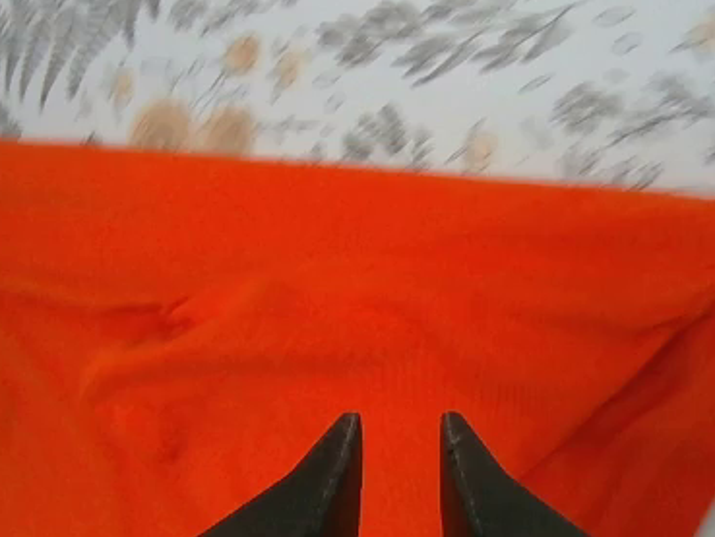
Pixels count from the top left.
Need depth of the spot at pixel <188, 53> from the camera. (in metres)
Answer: 0.366 m
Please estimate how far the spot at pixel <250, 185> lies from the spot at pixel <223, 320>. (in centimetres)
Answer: 5.9 cm
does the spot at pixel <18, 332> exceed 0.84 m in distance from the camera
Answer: no
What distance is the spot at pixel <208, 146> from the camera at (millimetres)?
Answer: 351 mm
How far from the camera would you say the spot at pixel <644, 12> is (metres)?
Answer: 0.258 m
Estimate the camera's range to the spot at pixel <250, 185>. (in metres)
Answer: 0.330 m
